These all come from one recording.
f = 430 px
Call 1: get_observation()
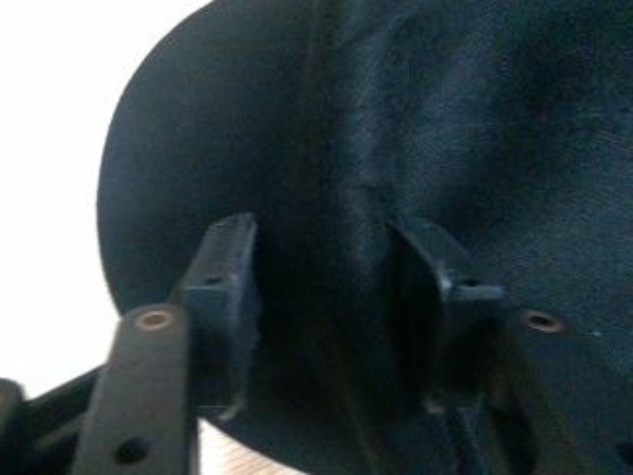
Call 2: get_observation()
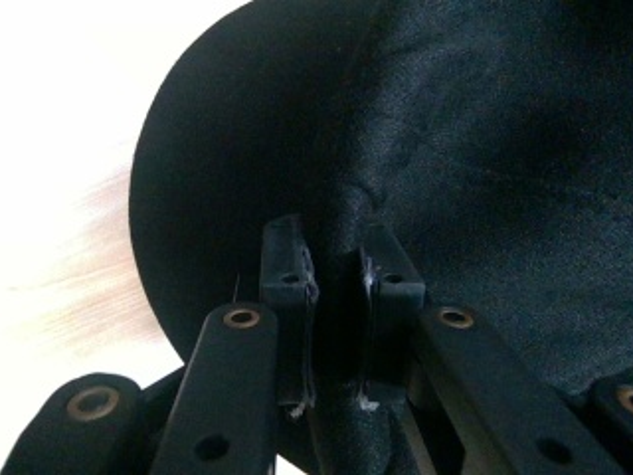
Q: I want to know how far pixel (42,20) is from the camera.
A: 287 millimetres
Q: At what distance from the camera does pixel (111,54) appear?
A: 308 millimetres
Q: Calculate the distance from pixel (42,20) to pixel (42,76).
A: 40 millimetres
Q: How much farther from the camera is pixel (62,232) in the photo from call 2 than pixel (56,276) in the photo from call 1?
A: 149 millimetres
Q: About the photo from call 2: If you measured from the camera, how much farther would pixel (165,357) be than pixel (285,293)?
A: 229 millimetres
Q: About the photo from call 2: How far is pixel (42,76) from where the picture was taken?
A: 286 millimetres
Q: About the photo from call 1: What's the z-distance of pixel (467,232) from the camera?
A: 157 millimetres
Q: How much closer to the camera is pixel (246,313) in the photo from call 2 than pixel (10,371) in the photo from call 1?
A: 55 millimetres
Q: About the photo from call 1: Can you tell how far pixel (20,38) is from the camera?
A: 136 millimetres
